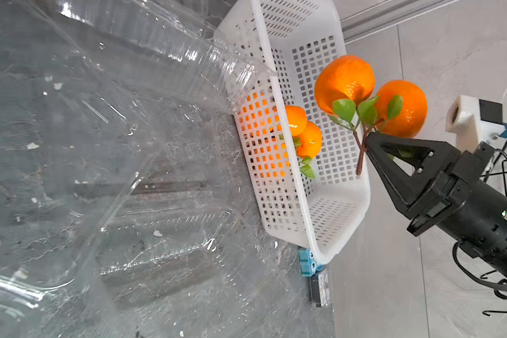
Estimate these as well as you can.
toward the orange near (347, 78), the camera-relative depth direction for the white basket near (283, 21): closer
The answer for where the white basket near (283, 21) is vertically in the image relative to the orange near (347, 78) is up.
